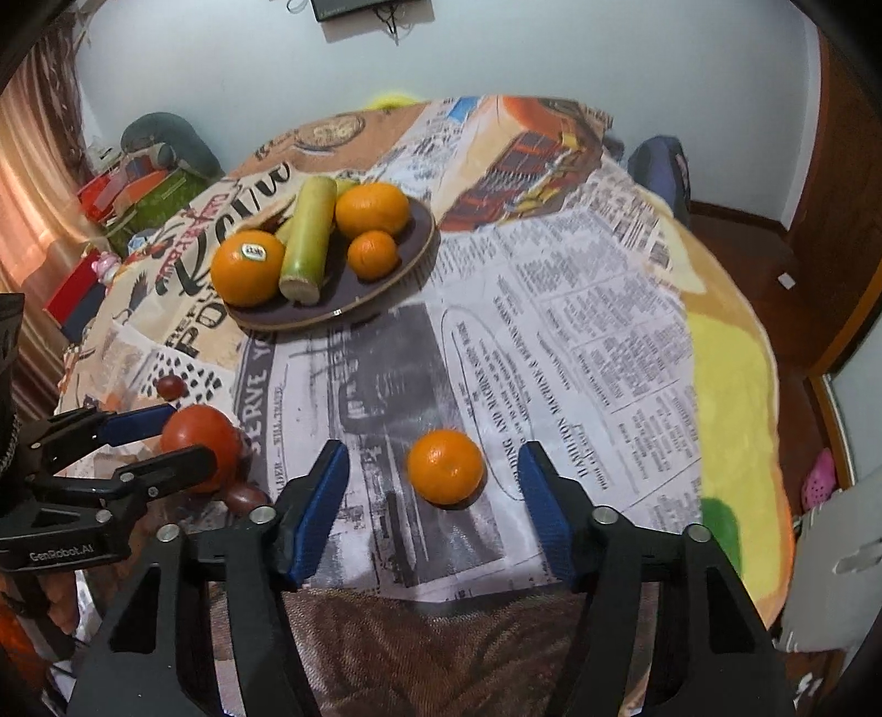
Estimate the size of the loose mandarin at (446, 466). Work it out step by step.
Real size ~ 3.3 cm
Endpoints: (419, 495), (472, 441)
Apparent size = sqrt((472 - 419)**2 + (495 - 441)**2) = 76 px
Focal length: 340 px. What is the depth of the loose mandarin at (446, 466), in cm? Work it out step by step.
Distance = focal length * real size / apparent size = 340 * 3.3 / 76 = 14.8 cm
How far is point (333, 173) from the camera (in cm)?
41.9
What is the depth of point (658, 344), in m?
0.178
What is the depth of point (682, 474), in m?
0.129
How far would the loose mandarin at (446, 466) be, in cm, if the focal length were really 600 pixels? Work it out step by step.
Distance = focal length * real size / apparent size = 600 * 3.3 / 76 = 26.1 cm
